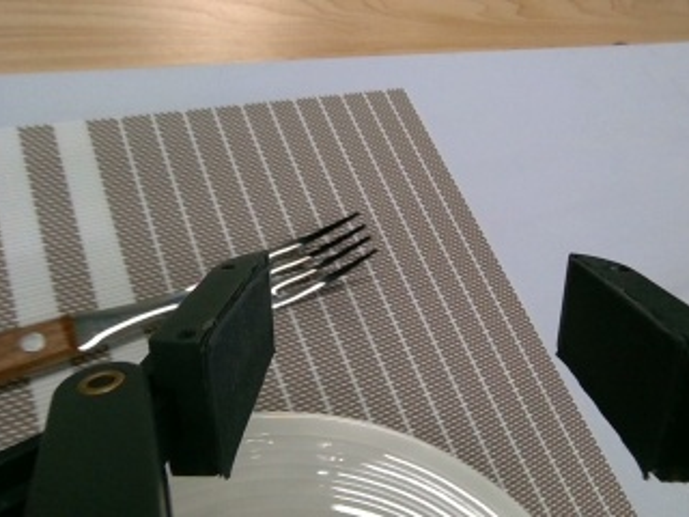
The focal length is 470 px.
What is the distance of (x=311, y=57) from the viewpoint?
27.3cm

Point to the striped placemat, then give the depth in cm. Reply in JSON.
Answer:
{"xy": [436, 324], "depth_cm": 19.4}

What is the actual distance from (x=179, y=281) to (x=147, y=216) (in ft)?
0.095

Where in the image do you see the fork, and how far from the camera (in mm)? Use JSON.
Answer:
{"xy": [138, 315], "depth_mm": 161}

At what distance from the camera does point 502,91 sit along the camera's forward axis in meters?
0.273

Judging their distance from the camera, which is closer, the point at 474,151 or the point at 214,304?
the point at 214,304

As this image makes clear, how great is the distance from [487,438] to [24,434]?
0.155 m

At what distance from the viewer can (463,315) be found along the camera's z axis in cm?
19.9

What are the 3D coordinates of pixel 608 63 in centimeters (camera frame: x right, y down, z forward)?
(18.9, -14.0, 32.0)

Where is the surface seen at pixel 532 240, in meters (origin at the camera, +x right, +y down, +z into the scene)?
(0.095, -0.009, 0.229)

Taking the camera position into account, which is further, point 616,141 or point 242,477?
point 616,141

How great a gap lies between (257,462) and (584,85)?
0.301 meters

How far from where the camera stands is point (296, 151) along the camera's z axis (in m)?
0.213

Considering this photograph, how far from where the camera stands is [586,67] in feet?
1.015

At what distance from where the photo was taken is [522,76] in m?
0.284

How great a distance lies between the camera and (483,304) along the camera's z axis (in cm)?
20.4

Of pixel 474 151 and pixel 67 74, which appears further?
pixel 474 151

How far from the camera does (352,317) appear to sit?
0.610 ft
